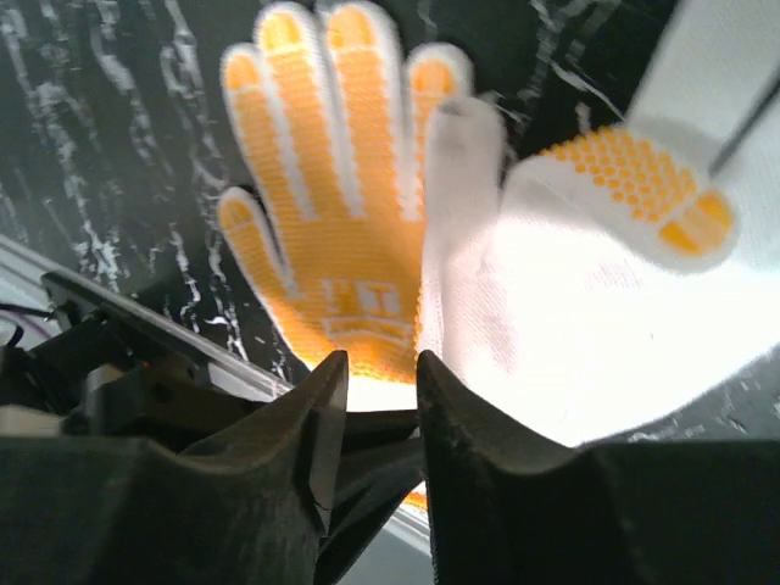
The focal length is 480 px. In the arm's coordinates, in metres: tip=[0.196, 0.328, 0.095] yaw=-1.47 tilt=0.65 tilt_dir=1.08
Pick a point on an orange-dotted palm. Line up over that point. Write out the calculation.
Orange-dotted palm: pixel (329, 115)
Where the gripper would land: (470, 278)
Error right in the image ≈ -0.068 m
Error up in the image ≈ 0.058 m
Image right, in the arm's axes = (cos(yaw), sin(yaw)) = (cos(-1.47), sin(-1.47)) = (0.101, -0.995)
Image up, in the arm's axes = (-sin(yaw), cos(yaw)) = (0.995, 0.101)
Move = error right × image right + error up × image up = -0.068 × (0.101, -0.995) + 0.058 × (0.995, 0.101) = (0.051, 0.074) m
New position = tip + move = (0.196, 0.328) + (0.051, 0.074) = (0.247, 0.402) m
Length of the move = √(0.051² + 0.074²) = 0.090 m
Lined up already (within 0.02 m)? 0.090 ≥ 0.02, so no
